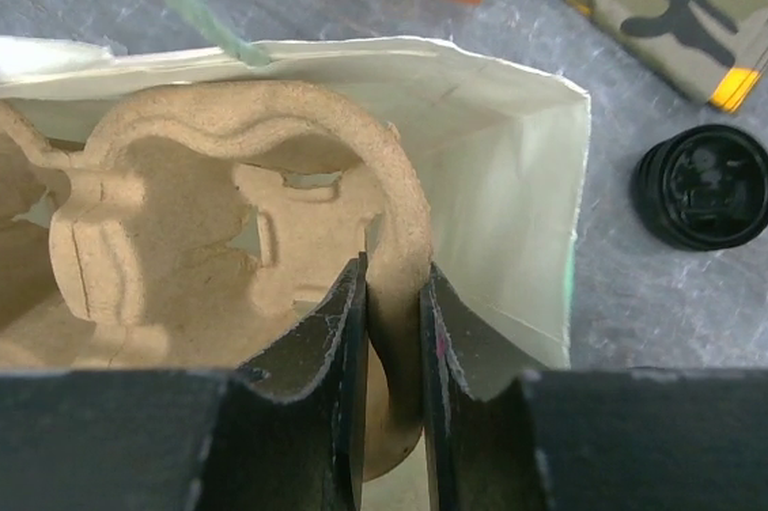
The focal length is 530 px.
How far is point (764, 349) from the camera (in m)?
0.422
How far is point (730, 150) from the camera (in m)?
0.386
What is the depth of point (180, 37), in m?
0.383
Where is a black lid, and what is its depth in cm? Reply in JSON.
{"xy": [704, 185], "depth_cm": 39.1}
